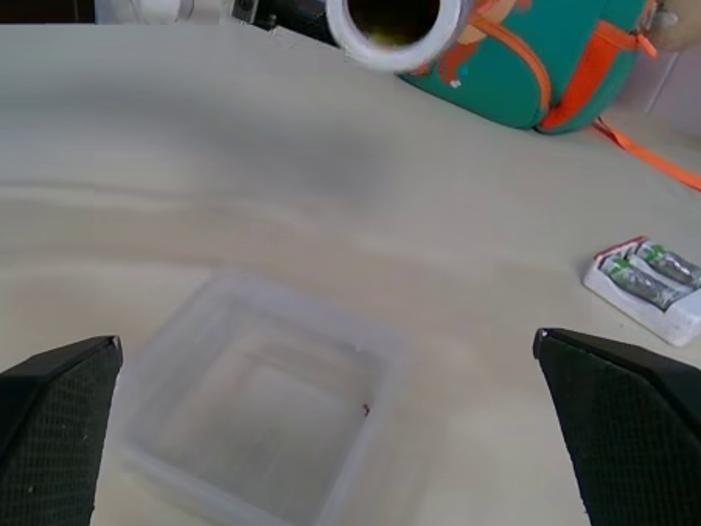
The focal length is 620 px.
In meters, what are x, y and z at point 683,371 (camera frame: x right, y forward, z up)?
(0.041, 0.080, -0.014)

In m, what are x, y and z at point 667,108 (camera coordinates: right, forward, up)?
(0.361, 0.758, 0.176)

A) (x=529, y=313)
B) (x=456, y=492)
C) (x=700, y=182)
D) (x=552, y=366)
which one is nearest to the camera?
(x=552, y=366)

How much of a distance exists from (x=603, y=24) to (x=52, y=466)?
0.648m

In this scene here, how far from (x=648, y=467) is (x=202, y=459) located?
225mm

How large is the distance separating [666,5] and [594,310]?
1.151 ft

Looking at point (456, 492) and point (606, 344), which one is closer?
point (606, 344)

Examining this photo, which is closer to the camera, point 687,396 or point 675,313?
point 687,396

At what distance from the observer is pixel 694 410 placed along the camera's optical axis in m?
0.072

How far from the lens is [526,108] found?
64.8cm

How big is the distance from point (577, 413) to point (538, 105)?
1.949ft

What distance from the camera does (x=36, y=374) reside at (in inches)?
2.90

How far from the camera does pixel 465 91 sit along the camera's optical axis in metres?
0.671

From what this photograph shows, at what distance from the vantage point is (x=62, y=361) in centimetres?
8.0

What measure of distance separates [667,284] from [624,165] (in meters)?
0.239

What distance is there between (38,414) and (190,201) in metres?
0.375

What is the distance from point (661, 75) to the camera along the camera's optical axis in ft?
2.461

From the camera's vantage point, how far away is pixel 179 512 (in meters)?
0.243

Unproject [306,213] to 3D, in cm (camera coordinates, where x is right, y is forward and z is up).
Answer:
(-3.1, 44.9, 3.5)

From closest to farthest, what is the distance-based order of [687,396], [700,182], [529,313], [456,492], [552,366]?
[687,396], [552,366], [456,492], [529,313], [700,182]

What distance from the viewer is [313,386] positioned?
0.317 metres

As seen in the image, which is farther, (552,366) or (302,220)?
(302,220)

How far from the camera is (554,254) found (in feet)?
1.557
